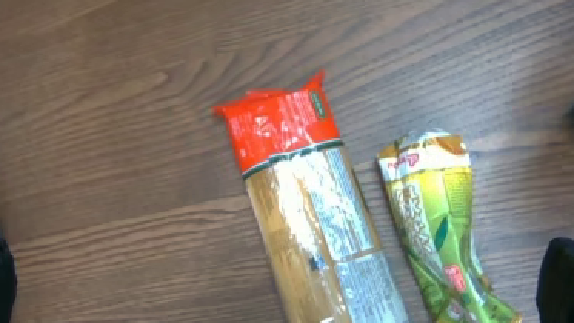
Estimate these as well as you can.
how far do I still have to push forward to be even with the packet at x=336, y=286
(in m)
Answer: 0.173
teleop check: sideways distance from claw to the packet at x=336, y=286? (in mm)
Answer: right by 46
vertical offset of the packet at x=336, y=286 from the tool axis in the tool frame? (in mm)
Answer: down by 196
